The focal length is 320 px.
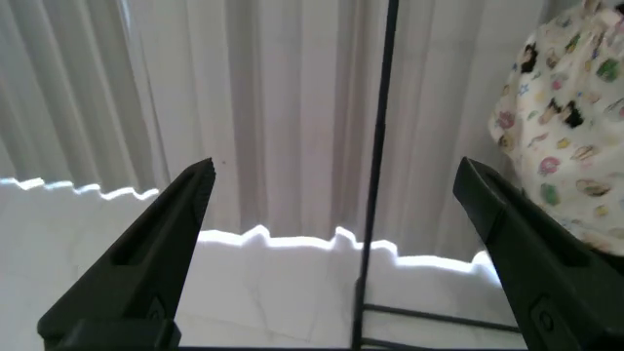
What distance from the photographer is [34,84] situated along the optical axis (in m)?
1.56

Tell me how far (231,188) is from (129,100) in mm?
668

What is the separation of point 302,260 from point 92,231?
103.5 centimetres

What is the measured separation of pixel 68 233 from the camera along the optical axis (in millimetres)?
1494

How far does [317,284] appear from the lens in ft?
4.15

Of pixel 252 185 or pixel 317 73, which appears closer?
pixel 317 73

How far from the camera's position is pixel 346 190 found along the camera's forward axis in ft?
4.79

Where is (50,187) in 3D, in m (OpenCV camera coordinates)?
(-1.498, 0.065, 1.795)

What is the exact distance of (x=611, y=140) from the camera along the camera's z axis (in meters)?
0.60

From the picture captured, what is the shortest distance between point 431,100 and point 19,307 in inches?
65.37

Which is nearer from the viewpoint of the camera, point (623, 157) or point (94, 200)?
point (623, 157)

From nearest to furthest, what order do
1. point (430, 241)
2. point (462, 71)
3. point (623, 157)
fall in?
point (623, 157) < point (462, 71) < point (430, 241)

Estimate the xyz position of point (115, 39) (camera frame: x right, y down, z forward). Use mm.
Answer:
(-881, -619, 1411)

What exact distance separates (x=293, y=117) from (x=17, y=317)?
122.7cm

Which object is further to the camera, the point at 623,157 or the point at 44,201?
the point at 44,201

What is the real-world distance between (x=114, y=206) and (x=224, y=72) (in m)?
0.98

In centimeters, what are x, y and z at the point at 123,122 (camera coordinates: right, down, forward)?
(-96.5, -27.9, 161.7)

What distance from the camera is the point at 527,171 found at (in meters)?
0.74

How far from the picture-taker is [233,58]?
1.26 meters

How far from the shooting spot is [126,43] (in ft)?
4.65

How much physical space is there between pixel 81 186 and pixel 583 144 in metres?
2.24

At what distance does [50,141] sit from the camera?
1.76 meters

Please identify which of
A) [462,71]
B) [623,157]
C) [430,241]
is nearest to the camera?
[623,157]
